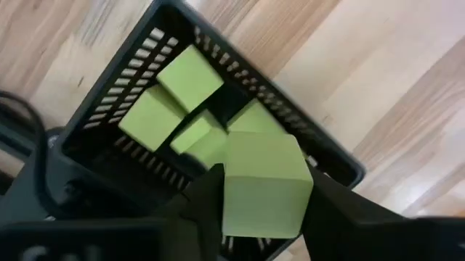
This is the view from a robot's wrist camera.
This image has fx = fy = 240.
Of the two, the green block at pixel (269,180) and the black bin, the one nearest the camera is the green block.
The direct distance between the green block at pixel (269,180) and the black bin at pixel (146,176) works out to 0.115 m.
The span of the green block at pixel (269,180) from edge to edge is 0.030 m.
